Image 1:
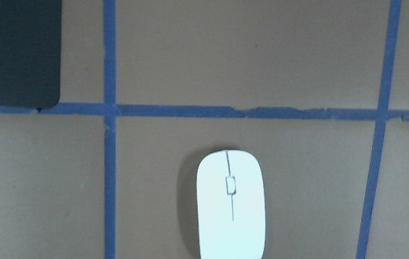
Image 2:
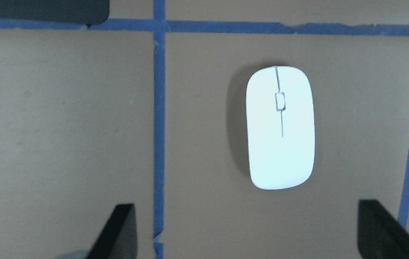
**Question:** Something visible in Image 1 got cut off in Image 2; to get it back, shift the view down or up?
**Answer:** up

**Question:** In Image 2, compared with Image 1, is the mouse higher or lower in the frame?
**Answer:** higher

